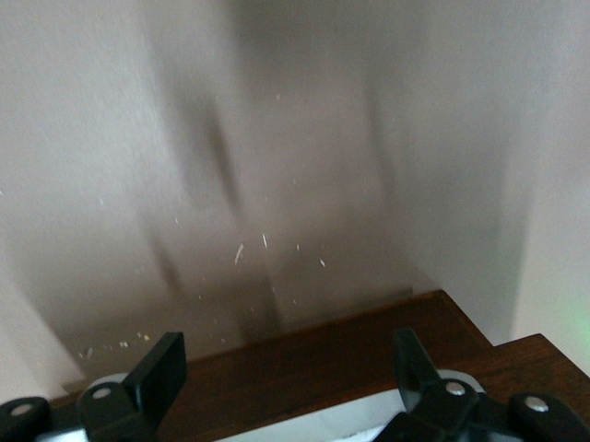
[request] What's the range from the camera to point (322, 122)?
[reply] 229 mm.
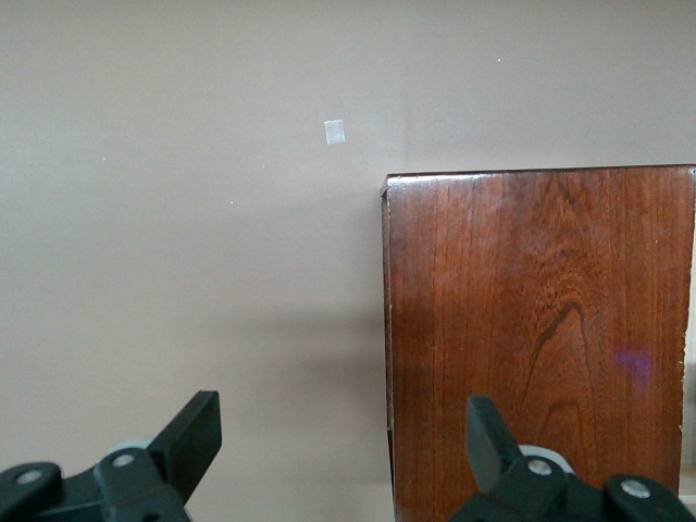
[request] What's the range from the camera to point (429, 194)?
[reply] 351 mm.
